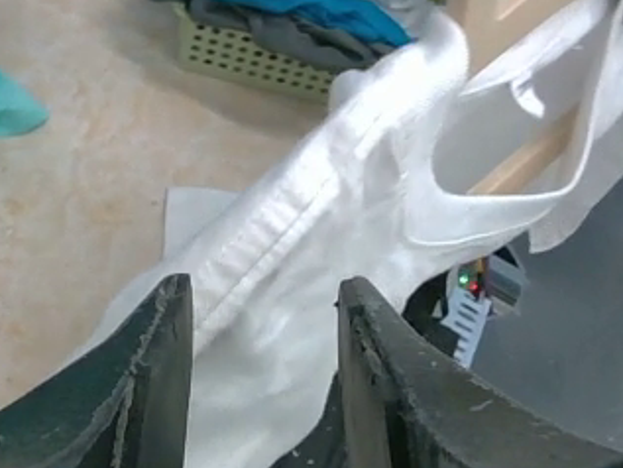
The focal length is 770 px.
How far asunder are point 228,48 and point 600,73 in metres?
0.48

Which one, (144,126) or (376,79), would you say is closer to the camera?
(376,79)

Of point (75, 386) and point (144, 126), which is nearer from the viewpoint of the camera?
point (75, 386)

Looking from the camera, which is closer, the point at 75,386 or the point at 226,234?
the point at 75,386

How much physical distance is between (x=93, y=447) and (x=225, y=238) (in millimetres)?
105

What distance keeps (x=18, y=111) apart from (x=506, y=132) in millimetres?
490

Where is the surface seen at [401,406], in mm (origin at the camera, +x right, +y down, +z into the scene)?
(10, 19, 88)

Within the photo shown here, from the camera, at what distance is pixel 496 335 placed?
0.72 m

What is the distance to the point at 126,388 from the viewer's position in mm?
91

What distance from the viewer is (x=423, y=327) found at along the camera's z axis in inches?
27.74

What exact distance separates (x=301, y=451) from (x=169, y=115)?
1.104 feet

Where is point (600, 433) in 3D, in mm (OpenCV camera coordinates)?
(255, 177, 705)

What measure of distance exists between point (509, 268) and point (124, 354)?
2.242 feet

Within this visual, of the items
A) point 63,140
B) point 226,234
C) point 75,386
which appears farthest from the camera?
point 63,140

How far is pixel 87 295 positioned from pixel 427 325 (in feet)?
0.99

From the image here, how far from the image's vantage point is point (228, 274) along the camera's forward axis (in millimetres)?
174

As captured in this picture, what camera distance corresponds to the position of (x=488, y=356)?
709 mm

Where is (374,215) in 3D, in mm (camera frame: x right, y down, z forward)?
(17, -5, 214)

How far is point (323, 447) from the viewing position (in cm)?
62.4

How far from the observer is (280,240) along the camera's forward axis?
0.18 m

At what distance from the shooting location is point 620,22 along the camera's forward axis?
0.30m

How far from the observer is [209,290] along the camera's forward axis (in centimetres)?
17.3

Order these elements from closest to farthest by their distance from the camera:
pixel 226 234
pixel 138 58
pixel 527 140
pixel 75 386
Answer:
pixel 75 386 → pixel 226 234 → pixel 527 140 → pixel 138 58
